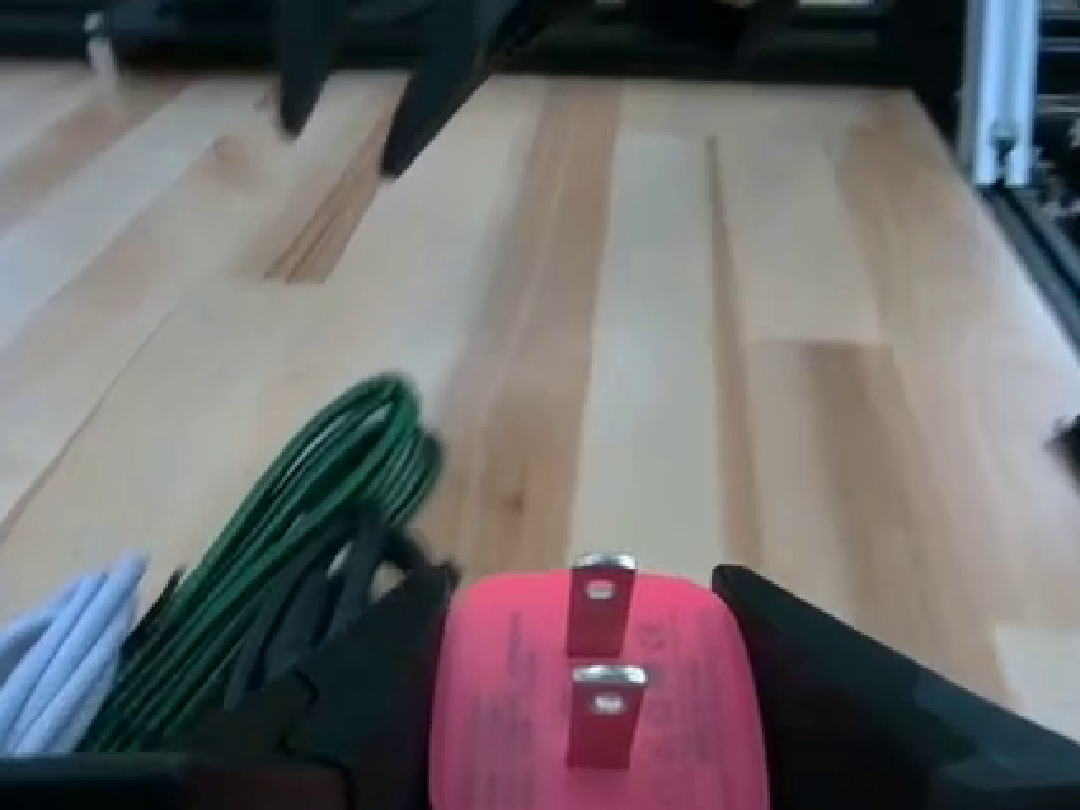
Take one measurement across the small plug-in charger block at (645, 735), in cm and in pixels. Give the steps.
Real size ≈ 3.3 cm
Edges: (433, 735), (761, 735)
Size in the image = 761 - 433 = 328 px
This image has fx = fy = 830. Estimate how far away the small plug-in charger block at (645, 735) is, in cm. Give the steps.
Depth = focal length · real size / size in the image = 830 · 3.3 / 328 = 8.4 cm
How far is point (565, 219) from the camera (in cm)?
30.8
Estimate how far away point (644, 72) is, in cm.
42.5
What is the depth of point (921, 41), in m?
0.395
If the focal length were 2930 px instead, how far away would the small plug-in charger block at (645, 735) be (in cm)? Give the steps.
Depth = focal length · real size / size in the image = 2930 · 3.3 / 328 = 29.5 cm
